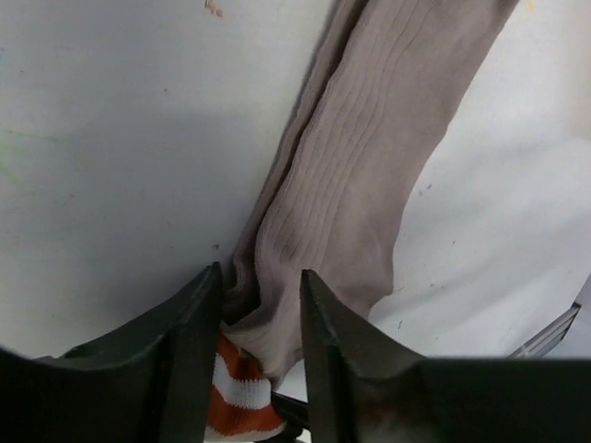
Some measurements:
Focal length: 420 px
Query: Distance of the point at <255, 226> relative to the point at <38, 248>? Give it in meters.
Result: 0.070 m
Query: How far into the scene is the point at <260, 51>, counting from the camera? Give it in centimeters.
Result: 12.2 cm
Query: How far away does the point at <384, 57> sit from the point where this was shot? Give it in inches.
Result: 6.1 in
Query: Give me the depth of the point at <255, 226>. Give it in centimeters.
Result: 15.2 cm
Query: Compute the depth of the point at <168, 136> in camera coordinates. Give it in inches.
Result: 4.6 in
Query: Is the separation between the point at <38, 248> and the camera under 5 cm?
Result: nope
